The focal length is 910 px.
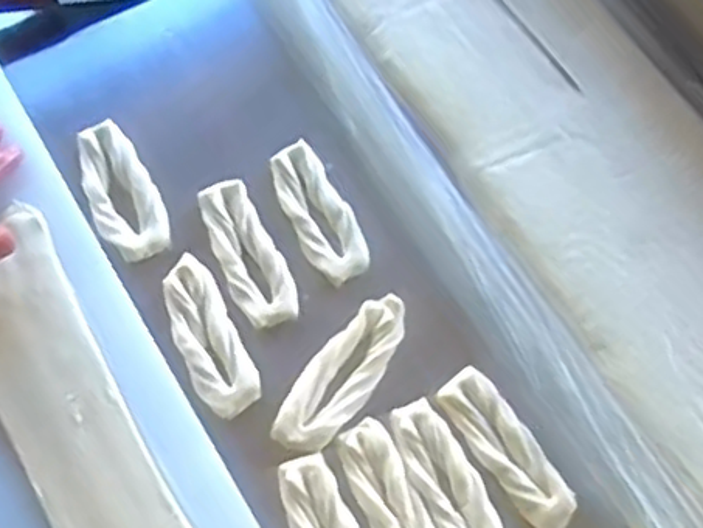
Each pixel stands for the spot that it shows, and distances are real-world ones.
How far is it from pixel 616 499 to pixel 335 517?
0.586 feet

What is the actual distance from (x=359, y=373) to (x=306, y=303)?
6.2 centimetres

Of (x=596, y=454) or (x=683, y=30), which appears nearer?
(x=596, y=454)

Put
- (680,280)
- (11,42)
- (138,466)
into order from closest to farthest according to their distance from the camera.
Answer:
(138,466), (680,280), (11,42)

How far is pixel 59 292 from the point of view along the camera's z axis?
1.950 ft

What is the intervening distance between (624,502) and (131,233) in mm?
368

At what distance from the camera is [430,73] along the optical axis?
2.201ft

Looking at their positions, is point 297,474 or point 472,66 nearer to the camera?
point 297,474

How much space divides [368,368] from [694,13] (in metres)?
0.343

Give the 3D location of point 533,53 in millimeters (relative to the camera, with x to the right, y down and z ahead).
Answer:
(134, -156, 682)

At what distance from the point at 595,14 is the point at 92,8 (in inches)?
15.29

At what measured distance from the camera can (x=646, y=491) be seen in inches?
22.91

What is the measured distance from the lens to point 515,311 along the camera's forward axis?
61.3 cm

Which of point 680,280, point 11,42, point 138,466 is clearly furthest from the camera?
point 11,42

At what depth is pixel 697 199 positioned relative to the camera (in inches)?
25.52

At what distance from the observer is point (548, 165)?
0.652 meters

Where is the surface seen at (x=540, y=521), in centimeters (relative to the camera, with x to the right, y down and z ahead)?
(12.1, 16.5, 59.0)

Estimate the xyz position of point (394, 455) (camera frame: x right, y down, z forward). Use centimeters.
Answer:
(2.8, 12.4, 59.3)

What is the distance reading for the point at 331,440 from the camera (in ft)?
1.950

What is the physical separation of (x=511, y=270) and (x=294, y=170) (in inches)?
6.62

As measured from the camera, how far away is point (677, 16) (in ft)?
2.196

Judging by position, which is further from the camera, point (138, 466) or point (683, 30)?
point (683, 30)

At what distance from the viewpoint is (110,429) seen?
0.563 metres
